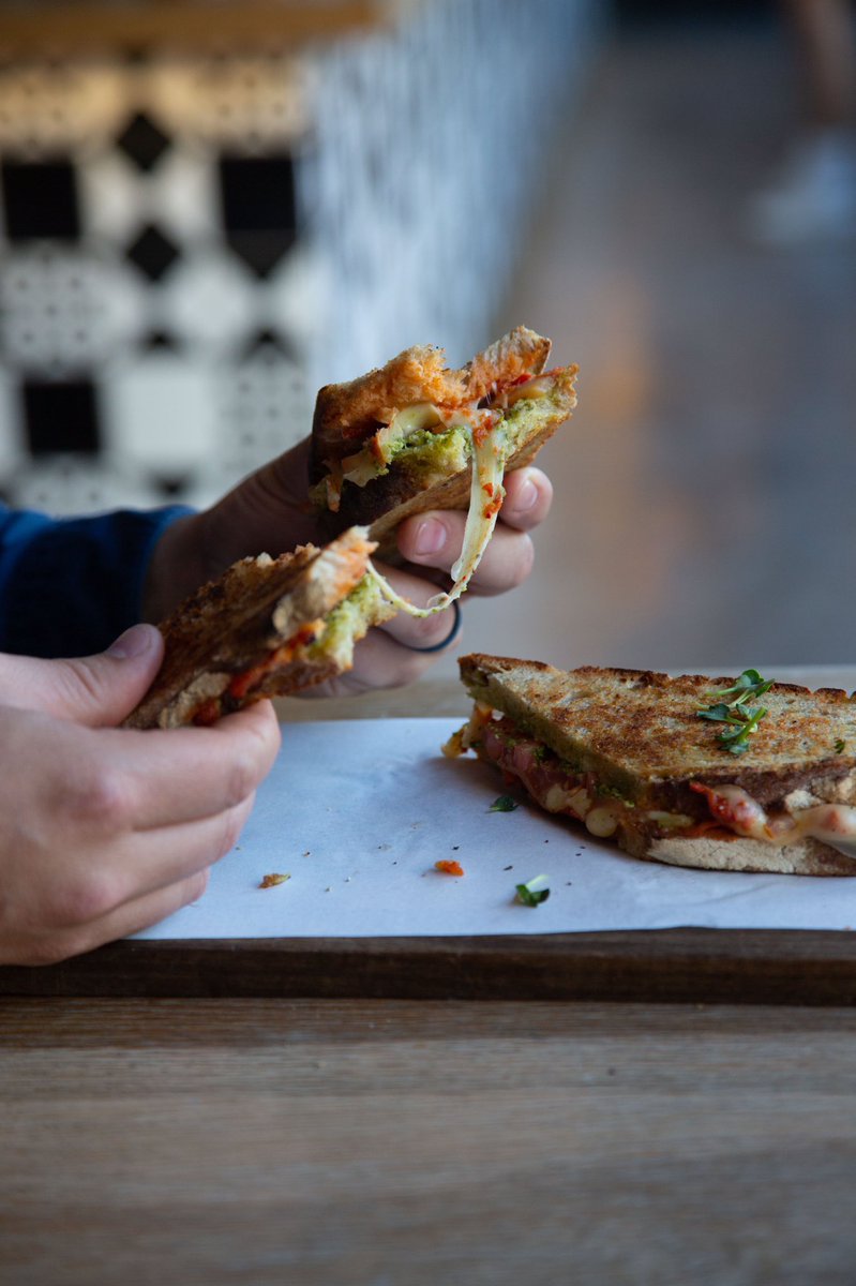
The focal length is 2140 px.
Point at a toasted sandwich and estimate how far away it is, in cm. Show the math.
Position in the image: (433, 439)
Opposite edges: (313, 502), (574, 368)
Apparent size = √((574 - 313)² + (502 - 368)²) = 293 px
True size ≈ 8.0 cm
Depth = focal length · true size / apparent size = 2140 · 8.0 / 293 = 58.4 cm
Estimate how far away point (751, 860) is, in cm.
52.4
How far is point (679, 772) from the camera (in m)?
0.533
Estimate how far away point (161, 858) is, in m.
0.490
